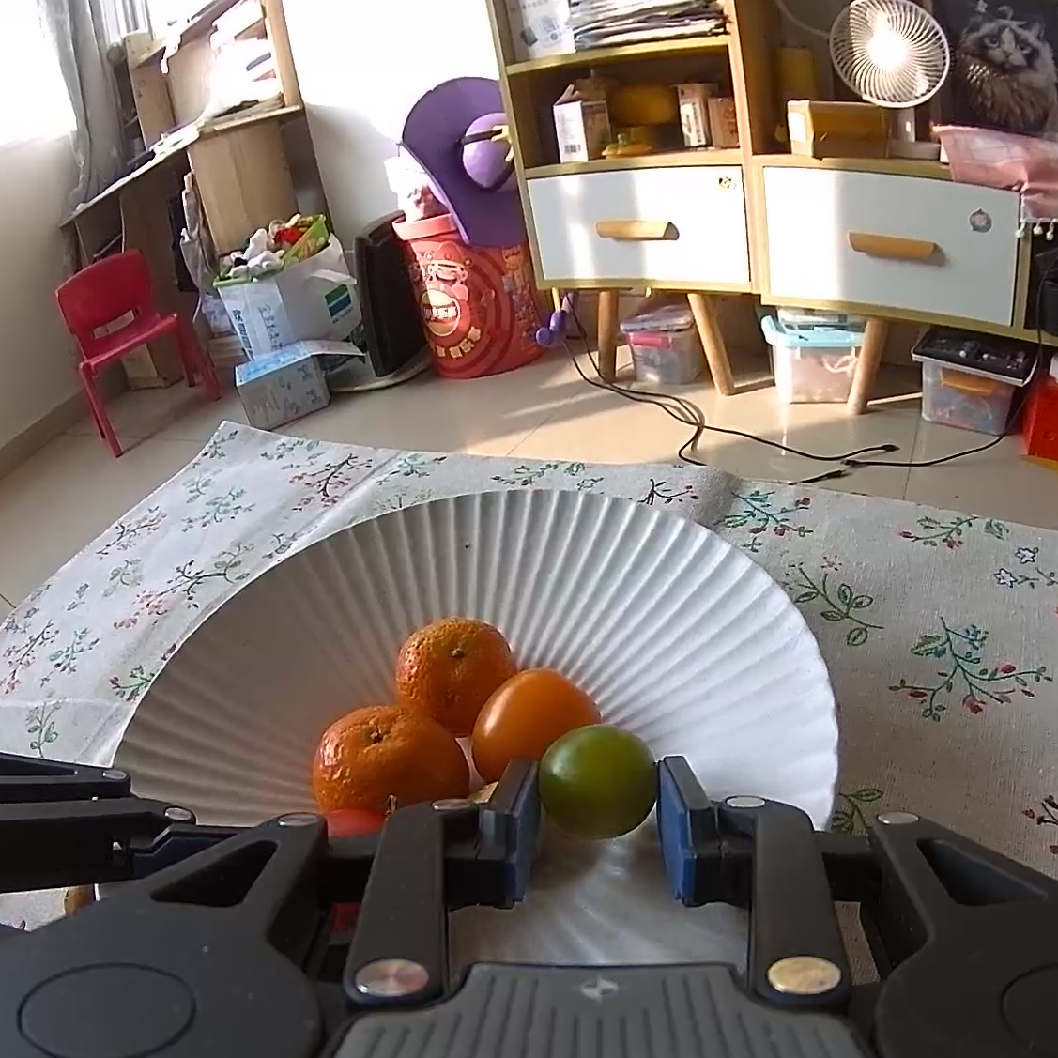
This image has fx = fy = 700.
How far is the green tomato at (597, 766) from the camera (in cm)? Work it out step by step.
Actual size ≈ 2.4 cm
Edge pixels: (597, 725), (597, 838)
Size in pixels = 838 − 725 = 113 px
Depth = focal length × actual size ÷ size in pixels = 700 × 2.4 ÷ 113 = 14.9 cm
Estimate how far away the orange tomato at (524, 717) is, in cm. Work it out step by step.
Actual size ≈ 3.3 cm
Edge pixels: (472, 750), (576, 686)
Size in pixels = √((576 − 472)² + (750 − 686)²) = 122 px
Depth = focal length × actual size ÷ size in pixels = 700 × 3.3 ÷ 122 = 18.9 cm
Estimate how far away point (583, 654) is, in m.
0.218
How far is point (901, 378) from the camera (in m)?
0.996
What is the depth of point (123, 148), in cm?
152.5
